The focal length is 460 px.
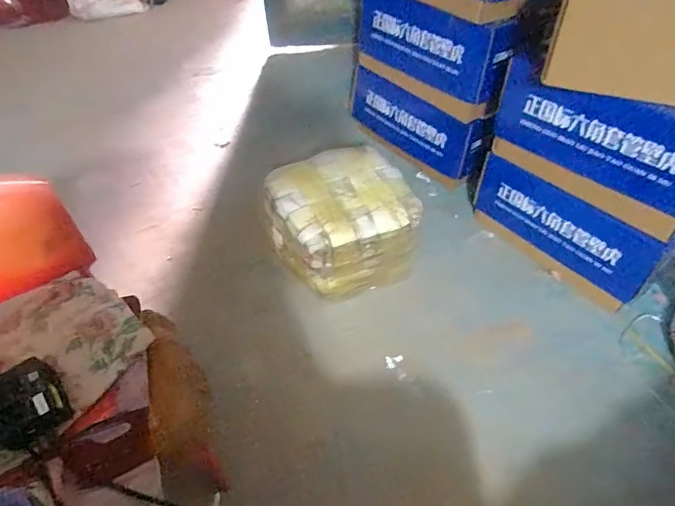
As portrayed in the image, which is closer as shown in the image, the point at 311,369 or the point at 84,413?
the point at 84,413

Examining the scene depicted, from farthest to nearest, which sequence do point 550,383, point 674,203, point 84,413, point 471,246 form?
point 471,246 → point 550,383 → point 674,203 → point 84,413

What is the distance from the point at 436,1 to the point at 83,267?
891mm

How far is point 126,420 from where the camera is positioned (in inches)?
21.82

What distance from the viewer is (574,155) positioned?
2.852 feet

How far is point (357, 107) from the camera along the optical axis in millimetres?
1344

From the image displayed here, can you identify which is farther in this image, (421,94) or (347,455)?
(421,94)

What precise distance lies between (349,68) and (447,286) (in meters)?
0.789

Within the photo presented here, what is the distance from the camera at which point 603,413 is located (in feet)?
2.785

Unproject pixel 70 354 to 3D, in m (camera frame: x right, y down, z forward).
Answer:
(-0.340, 0.130, 0.585)

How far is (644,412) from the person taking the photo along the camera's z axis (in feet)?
2.779

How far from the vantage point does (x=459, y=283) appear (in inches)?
44.88

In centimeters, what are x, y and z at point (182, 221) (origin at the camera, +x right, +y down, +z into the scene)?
(-39.6, -8.1, 116.9)

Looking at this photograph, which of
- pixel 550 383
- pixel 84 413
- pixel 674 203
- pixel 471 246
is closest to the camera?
pixel 84 413

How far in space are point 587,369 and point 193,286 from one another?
83.3 cm

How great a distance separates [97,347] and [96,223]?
651mm

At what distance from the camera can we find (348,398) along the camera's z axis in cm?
89.4

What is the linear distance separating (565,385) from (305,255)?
0.567m

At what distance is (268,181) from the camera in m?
0.975

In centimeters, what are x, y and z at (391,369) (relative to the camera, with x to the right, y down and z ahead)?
(10.6, 23.0, 90.5)

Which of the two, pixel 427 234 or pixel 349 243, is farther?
pixel 427 234

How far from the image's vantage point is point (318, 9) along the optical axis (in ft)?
5.471

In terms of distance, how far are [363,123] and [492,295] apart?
626 millimetres
